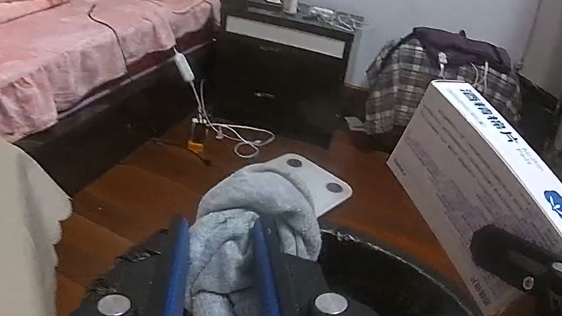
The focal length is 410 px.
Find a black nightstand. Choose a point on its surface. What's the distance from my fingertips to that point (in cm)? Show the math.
Where the fingertips would meet: pixel (219, 227), depth: about 13.1 cm
Black nightstand: pixel (278, 72), depth: about 151.3 cm
Forward = object depth - fingertip depth = 151.3 - 13.1 = 138.2 cm
Right of the fingertips: about 21.5 cm
Down from the fingertips: about -21.0 cm
Straight-line distance = sqrt(forward^2 + right^2 + down^2) = sqrt(138.2^2 + 21.5^2 + (-21.0)^2) = 141.4 cm
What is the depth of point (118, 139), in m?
1.295
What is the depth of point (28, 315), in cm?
27.1
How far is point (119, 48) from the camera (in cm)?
121.4
